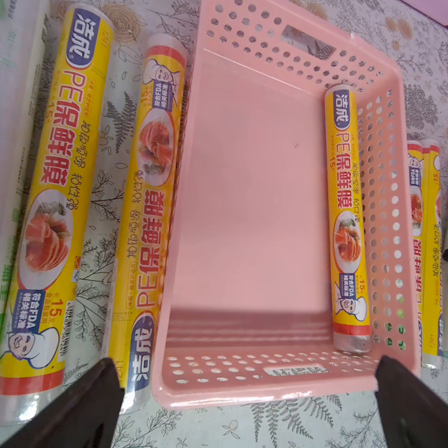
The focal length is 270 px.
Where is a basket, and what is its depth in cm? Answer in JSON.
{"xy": [252, 395], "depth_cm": 19.3}
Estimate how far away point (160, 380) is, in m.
0.172
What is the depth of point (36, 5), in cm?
21.9
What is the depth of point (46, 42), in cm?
25.4
